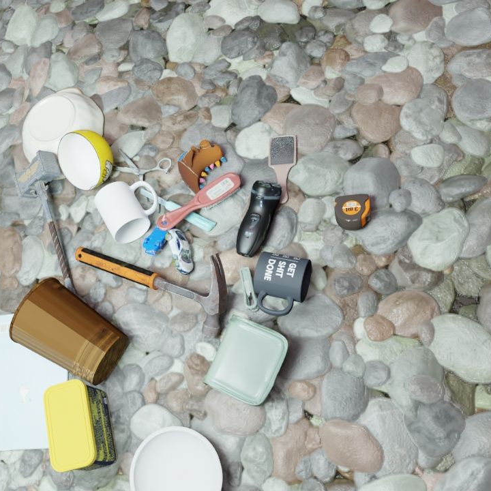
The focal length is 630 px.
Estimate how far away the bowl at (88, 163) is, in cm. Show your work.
Opposite edges: (85, 129), (85, 190)
Physical size parallel to the image plane ≈ 11.8 cm
Size in pixels = 190 - 129 = 61 px
Distance = focal length × physical size / size in pixels = 630 × 11.8 / 61 = 121.9 cm
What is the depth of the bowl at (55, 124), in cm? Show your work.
Opposite edges: (22, 146), (103, 113)
Physical size parallel to the image plane ≈ 18.2 cm
Size in pixels = √((103 - 22)² + (146 - 113)²) = 87 px
Distance = focal length × physical size / size in pixels = 630 × 18.2 / 87 = 131.8 cm
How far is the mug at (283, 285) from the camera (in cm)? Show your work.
Opposite edges: (279, 253), (279, 316)
Physical size parallel to the image plane ≈ 10.3 cm
Size in pixels = 316 - 253 = 63 px
Distance = focal length × physical size / size in pixels = 630 × 10.3 / 63 = 103.0 cm
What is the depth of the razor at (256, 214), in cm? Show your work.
Opposite edges: (269, 182), (246, 256)
Physical size parallel to the image plane ≈ 13.4 cm
Size in pixels = √((269 - 246)² + (256 - 182)²) = 77 px
Distance = focal length × physical size / size in pixels = 630 × 13.4 / 77 = 109.6 cm
